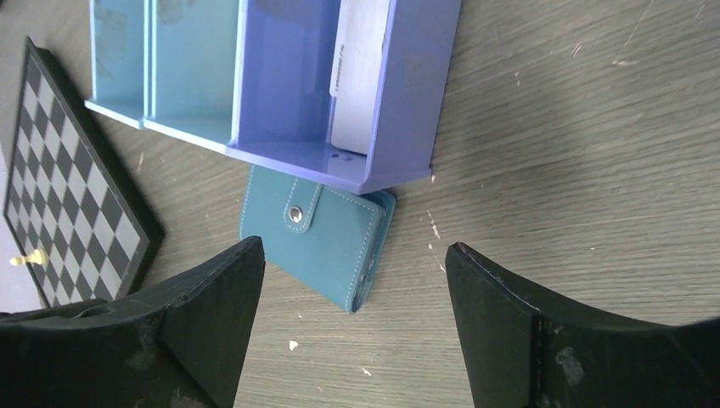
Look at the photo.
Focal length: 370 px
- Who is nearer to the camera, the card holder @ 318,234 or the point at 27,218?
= card holder @ 318,234
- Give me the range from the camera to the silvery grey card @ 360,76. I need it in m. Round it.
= 0.20
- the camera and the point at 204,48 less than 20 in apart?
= yes
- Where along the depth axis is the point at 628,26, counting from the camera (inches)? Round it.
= 6
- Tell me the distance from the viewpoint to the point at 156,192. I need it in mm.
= 356
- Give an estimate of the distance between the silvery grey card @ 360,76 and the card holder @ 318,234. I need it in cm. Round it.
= 9
